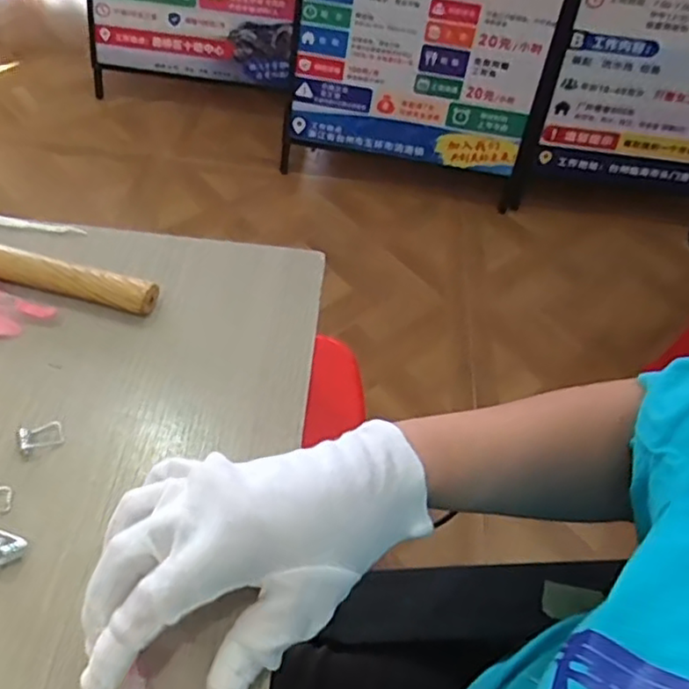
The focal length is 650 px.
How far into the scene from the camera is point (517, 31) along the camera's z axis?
1467mm

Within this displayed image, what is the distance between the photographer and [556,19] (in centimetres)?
148.7

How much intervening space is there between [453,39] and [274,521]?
1.44m

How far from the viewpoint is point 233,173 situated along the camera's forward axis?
160.1cm

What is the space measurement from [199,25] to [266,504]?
1.64 meters

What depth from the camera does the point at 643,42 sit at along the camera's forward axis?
1.57m

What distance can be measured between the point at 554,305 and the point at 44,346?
1.33 metres

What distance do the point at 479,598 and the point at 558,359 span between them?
1133mm

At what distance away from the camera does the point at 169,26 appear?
1626 millimetres

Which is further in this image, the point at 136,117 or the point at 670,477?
the point at 136,117

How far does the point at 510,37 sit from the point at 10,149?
1224 millimetres

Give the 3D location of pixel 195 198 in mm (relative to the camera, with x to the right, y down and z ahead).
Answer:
(-353, -346, 1513)

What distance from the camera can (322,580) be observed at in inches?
10.71

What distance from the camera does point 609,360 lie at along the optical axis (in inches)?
59.49

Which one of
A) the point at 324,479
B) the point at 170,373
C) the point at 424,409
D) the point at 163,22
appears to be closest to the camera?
the point at 324,479

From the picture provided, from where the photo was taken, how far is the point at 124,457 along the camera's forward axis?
341mm

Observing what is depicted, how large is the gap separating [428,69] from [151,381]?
4.365 feet

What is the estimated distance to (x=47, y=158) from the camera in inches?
61.87

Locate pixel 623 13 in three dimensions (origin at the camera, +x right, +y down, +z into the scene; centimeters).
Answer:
(65.6, -78.0, 153.2)

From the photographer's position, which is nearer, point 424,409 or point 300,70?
point 424,409

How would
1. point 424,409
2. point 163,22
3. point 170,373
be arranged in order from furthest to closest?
point 163,22, point 424,409, point 170,373

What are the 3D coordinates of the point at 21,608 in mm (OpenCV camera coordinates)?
(-146, 119, 291)

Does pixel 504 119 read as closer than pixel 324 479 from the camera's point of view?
No
